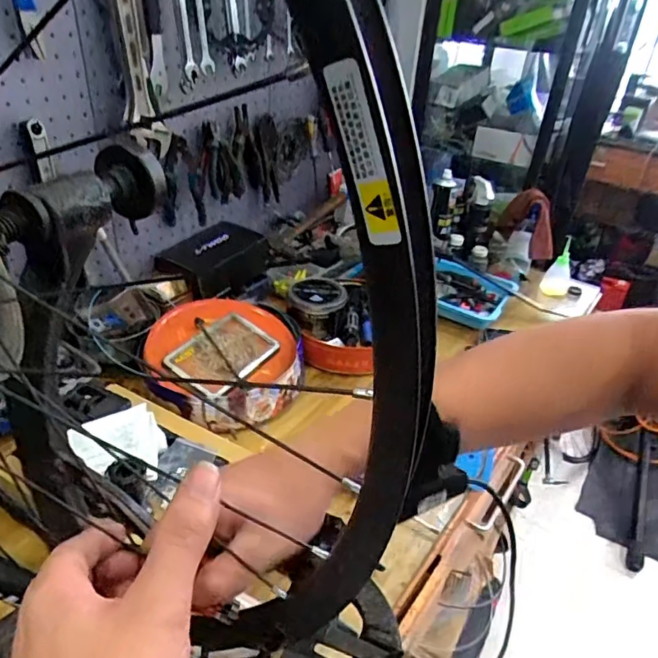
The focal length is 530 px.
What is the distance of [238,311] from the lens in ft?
3.374

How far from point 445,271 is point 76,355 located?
870 millimetres

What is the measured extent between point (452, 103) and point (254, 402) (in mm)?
1214

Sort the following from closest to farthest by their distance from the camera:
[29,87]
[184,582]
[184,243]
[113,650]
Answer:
[113,650]
[184,582]
[29,87]
[184,243]

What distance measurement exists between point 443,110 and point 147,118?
3.388 ft

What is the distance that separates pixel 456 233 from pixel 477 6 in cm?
69.6

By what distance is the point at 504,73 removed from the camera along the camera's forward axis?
158.6cm

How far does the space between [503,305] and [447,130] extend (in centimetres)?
67.8

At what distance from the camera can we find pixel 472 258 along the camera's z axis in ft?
4.856

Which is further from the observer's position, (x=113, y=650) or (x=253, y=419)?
(x=253, y=419)

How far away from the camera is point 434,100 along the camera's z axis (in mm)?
1609

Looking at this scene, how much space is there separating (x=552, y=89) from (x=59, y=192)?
1.499 m

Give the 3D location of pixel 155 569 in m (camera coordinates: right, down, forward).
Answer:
(-0.067, 0.093, 0.203)

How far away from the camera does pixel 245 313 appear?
103.0cm

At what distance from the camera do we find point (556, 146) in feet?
5.887

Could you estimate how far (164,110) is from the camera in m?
1.023

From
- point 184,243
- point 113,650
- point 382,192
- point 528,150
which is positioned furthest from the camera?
point 528,150

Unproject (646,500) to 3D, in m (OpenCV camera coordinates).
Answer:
(1.127, 0.609, 1.866)

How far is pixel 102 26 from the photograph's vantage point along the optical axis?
0.855 metres

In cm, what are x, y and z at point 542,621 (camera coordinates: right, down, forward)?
(64.5, 88.1, 158.4)

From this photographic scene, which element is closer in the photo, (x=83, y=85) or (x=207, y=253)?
(x=83, y=85)

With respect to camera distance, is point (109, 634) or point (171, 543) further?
point (171, 543)

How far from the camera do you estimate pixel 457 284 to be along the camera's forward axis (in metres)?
1.318
